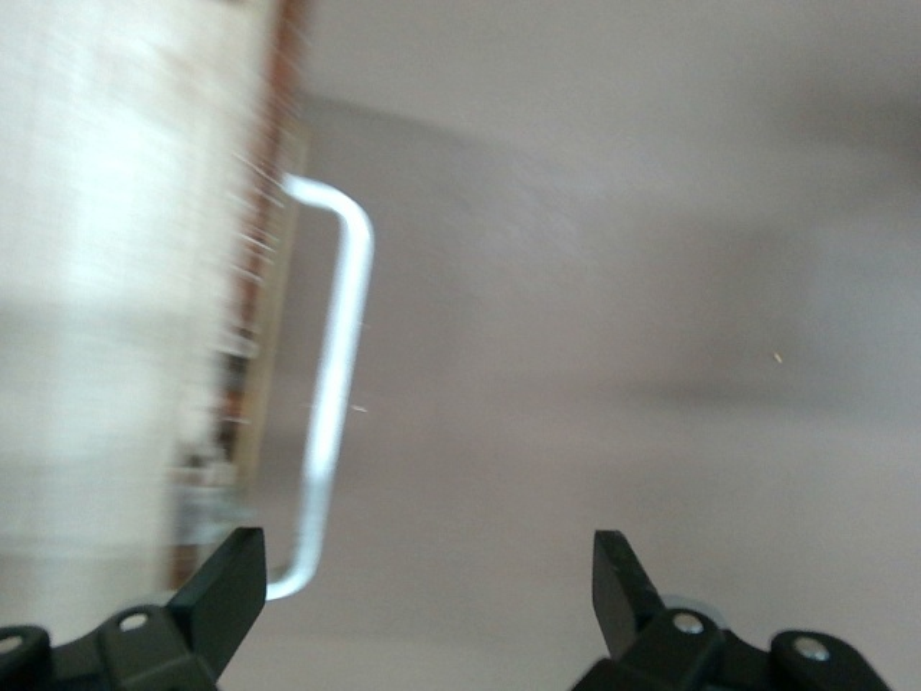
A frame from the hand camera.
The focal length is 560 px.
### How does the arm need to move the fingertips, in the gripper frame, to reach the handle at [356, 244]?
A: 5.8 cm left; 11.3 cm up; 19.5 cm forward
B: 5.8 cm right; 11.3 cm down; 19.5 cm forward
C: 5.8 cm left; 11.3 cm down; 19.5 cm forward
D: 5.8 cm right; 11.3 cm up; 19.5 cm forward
A

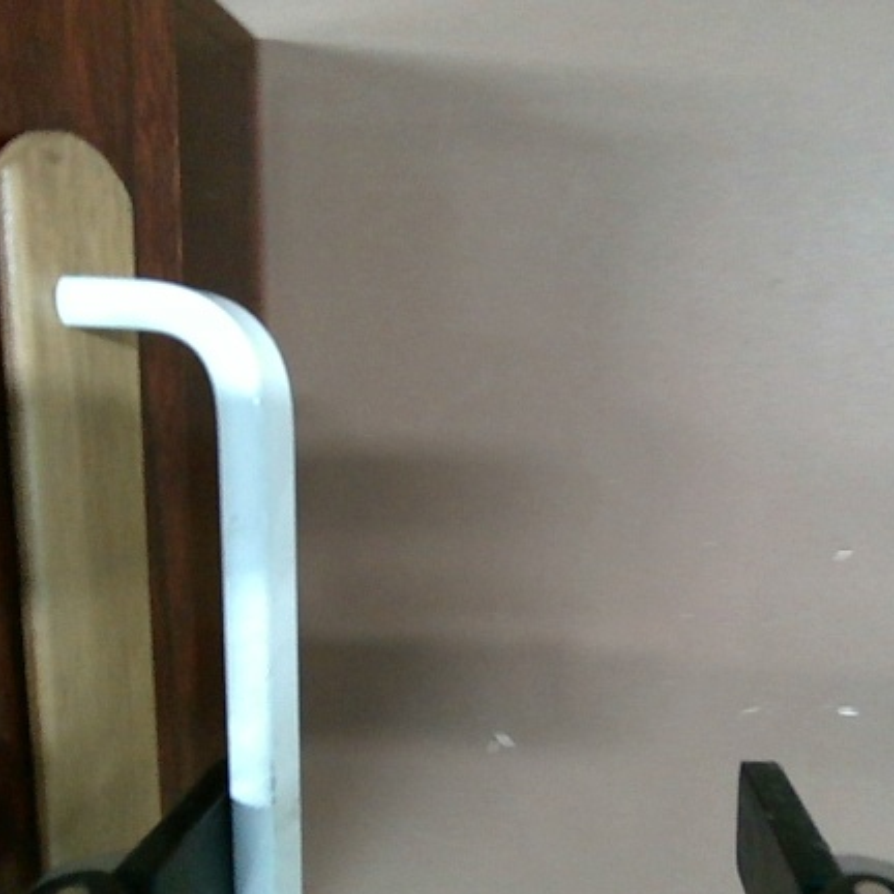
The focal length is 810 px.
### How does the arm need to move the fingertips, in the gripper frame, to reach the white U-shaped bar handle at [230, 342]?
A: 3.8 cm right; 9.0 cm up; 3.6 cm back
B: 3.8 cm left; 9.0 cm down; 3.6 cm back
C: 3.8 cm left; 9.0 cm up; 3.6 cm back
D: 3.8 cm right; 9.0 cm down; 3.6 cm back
C

